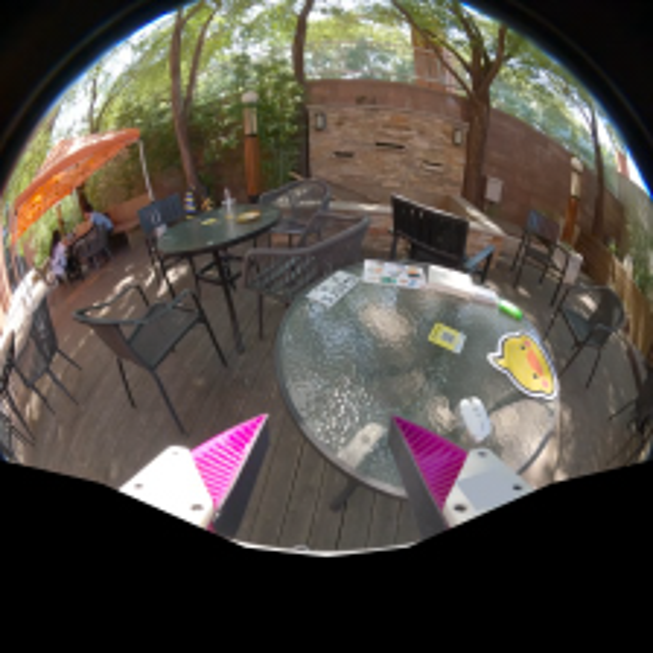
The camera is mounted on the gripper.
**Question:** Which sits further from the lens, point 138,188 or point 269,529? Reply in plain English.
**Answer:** Looks like point 138,188.

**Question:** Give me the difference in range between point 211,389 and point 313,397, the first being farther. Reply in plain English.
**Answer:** That's about 0.84 m.

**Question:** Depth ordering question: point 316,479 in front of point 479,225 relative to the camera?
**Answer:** Yes.

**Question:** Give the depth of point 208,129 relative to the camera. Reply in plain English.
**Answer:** Looks like 2.78 m.

